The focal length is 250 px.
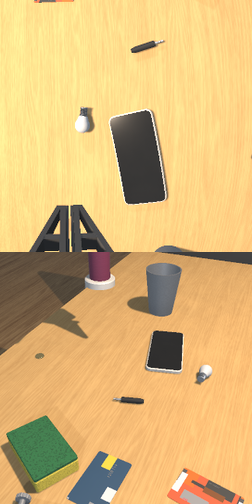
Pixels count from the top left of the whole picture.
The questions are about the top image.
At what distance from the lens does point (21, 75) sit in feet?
1.457

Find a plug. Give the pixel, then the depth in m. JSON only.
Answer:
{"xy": [145, 46], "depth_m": 0.378}

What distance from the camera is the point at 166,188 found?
0.395 metres

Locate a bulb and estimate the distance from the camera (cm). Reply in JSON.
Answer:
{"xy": [82, 120], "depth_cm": 39.9}

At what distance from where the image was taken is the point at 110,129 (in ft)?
1.321

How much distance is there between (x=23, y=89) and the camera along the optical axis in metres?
0.445

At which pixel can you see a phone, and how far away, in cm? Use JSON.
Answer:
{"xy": [138, 157], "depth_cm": 39.4}

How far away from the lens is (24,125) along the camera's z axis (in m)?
0.451

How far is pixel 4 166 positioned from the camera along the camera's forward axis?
47.1cm
